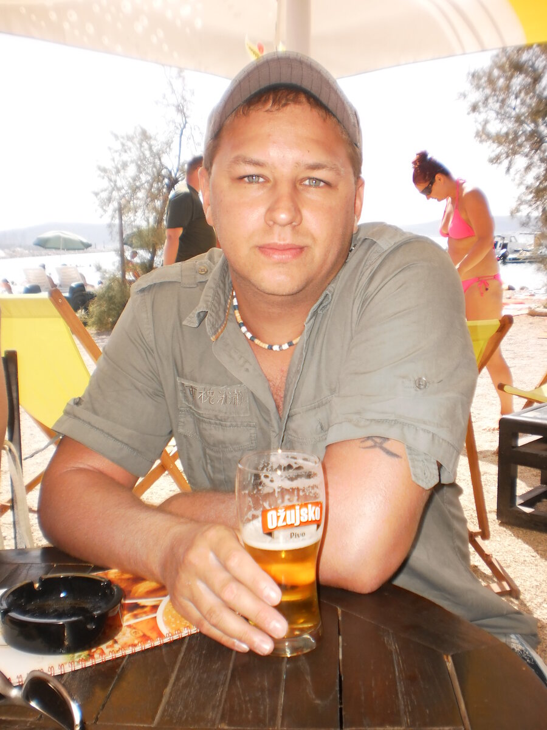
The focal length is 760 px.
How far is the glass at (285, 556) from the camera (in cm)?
65.1
